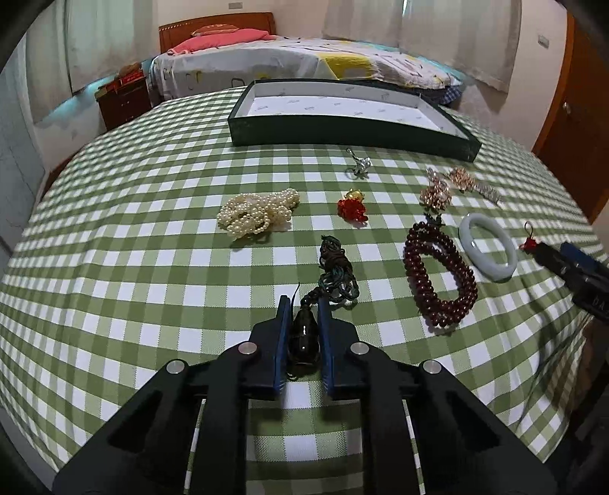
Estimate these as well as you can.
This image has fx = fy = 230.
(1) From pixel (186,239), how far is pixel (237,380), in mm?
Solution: Straight line: 126 mm.
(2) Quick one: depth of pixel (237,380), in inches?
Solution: Its depth is about 2.3 in.
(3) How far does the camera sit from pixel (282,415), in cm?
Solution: I'd say 9.0 cm.
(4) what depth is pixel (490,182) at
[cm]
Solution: It's roughly 23.6 cm from the lens.
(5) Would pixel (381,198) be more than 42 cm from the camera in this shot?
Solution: no
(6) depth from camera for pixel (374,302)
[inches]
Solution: The camera is 5.2 in from pixel (374,302).
